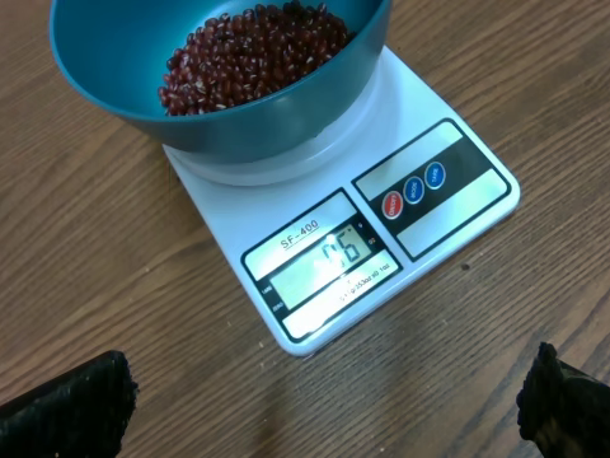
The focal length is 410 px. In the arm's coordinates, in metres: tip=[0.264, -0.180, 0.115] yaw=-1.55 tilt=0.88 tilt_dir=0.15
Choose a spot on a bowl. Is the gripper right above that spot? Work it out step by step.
Bowl: pixel (115, 37)
Spot straight below the gripper: (370, 396)
Error right in the image ≈ -0.130 m
Error up in the image ≈ 0.180 m
Image right, in the arm's axes = (cos(yaw), sin(yaw)) = (cos(-1.55), sin(-1.55)) = (0.021, -1.000)
Image up, in the arm's axes = (-sin(yaw), cos(yaw)) = (1.000, 0.021)
Move = error right * image right + error up * image up = -0.130 * (0.021, -1.000) + 0.180 * (1.000, 0.021) = (0.177, 0.134) m
Goal = tip + move = (0.264, -0.180) + (0.177, 0.134) = (0.441, -0.046) m
Distance to move = sqrt(0.177^2 + 0.134^2) = 0.222 m
Lined up (within 0.02 m)? 0.222 >= 0.02, so no
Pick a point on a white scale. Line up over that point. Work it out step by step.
White scale: pixel (338, 216)
Spot straight below the gripper: (370, 396)
Error right in the image ≈ -0.013 m
Error up in the image ≈ 0.089 m
Image right, in the arm's axes = (cos(yaw), sin(yaw)) = (cos(-1.55), sin(-1.55)) = (0.021, -1.000)
Image up, in the arm's axes = (-sin(yaw), cos(yaw)) = (1.000, 0.021)
Move = error right * image right + error up * image up = -0.013 * (0.021, -1.000) + 0.089 * (1.000, 0.021) = (0.089, 0.015) m
Goal = tip + move = (0.264, -0.180) + (0.089, 0.015) = (0.353, -0.165) m
Distance to move = sqrt(0.089^2 + 0.015^2) = 0.090 m
Already lined up (within 0.02 m)? 0.090 >= 0.02, so no
